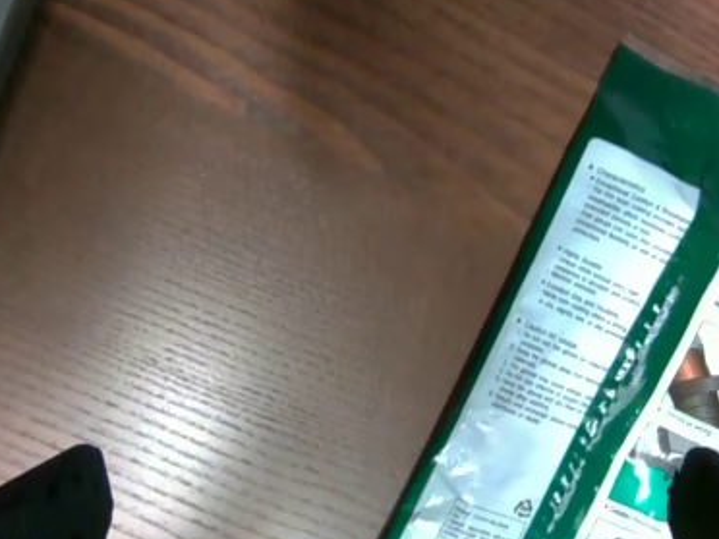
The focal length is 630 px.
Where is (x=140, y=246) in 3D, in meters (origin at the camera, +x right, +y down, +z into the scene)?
(-0.086, -0.009, 0.250)

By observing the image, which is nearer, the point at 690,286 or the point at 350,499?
the point at 690,286

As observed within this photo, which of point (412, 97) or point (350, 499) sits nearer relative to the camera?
point (412, 97)

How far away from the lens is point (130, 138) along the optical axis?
0.799ft

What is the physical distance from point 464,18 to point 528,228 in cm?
8.8

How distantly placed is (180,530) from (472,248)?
171 mm

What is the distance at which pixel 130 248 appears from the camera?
0.250m

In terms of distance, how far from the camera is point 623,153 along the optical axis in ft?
0.811

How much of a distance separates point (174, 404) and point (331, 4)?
171 mm

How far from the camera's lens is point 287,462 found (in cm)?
26.7

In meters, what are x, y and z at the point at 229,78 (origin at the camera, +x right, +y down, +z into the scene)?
(-0.050, -0.074, 0.242)

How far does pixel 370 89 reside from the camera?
0.246 meters

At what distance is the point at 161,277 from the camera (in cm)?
25.2

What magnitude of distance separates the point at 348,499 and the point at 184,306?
0.108 m

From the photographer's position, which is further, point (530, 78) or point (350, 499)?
point (350, 499)

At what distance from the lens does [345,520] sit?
0.895 ft

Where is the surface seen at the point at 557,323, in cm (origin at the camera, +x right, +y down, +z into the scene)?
(8.1, 2.2, 25.3)

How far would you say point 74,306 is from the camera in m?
0.252

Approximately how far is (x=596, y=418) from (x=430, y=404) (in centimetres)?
6.9

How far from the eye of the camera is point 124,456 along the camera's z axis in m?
0.263

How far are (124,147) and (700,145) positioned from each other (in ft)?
0.754
